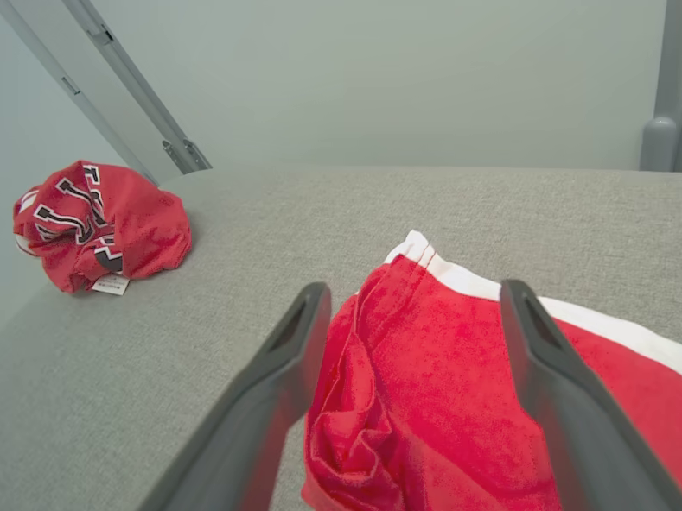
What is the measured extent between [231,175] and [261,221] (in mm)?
136

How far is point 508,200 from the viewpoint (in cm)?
30.5

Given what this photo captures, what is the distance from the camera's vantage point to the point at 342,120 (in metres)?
0.730

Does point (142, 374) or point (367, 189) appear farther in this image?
point (367, 189)

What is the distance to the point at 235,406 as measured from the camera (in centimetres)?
7.3

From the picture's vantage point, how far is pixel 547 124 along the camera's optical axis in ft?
1.809

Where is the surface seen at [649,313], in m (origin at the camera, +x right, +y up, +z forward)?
(0.158, -0.030, 0.197)

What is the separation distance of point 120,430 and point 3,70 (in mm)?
735

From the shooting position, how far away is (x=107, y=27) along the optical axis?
84.4 centimetres

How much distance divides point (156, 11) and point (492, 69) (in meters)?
0.575

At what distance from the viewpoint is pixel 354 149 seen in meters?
0.768

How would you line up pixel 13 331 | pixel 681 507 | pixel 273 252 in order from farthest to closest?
pixel 13 331
pixel 273 252
pixel 681 507

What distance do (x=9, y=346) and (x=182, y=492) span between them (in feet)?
1.553

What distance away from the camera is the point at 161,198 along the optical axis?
1.403 feet

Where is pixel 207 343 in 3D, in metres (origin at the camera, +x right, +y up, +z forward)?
(-0.092, -0.061, 0.311)

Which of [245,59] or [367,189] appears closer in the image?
[367,189]

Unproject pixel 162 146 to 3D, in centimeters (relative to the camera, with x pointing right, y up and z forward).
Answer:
(-39.3, 24.5, 100.8)

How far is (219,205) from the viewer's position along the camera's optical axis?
462 mm

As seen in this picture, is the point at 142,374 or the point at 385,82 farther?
the point at 385,82

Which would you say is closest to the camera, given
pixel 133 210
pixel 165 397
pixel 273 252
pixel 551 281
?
pixel 551 281

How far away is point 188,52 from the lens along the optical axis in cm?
78.9

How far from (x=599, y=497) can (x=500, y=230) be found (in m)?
0.242
